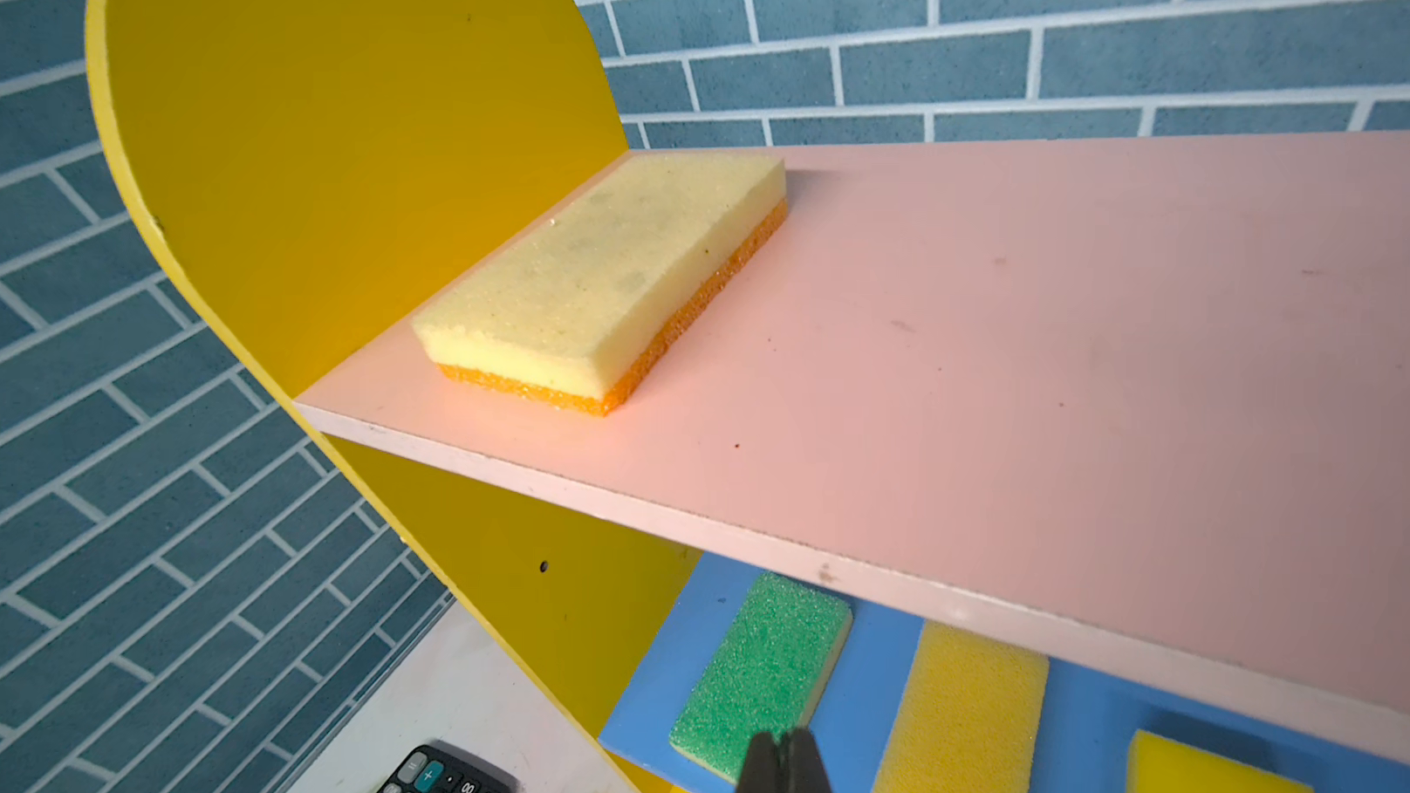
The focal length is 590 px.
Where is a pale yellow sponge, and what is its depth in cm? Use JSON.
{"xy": [571, 310], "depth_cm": 16.1}
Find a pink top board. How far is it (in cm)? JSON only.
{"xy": [1181, 397], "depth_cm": 13.0}
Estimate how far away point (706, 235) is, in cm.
18.3
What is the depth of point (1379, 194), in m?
0.169
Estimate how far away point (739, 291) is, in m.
0.194
